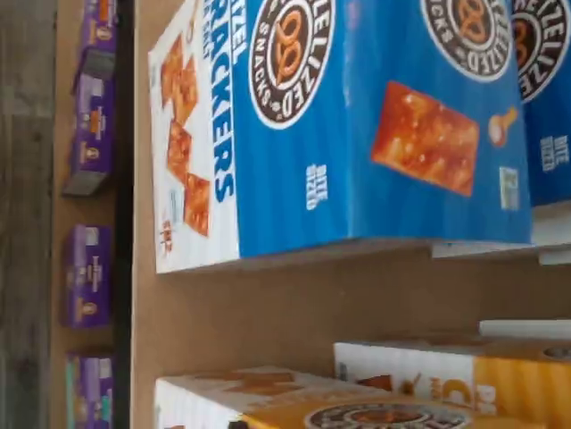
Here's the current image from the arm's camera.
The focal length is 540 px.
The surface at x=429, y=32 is 21.7 centimeters above the shelf.
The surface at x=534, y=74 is 18.6 centimeters above the shelf.
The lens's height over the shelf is 33.0 centimeters.
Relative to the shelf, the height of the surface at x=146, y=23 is 0.0 centimeters.
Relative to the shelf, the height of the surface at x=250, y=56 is 15.1 centimeters.
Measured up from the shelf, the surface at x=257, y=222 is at 15.1 centimeters.
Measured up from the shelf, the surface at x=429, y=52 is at 21.7 centimeters.
